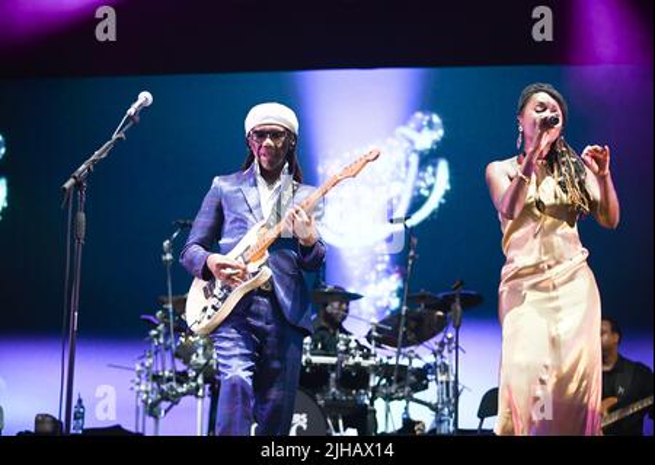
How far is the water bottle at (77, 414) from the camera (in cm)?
1514.5
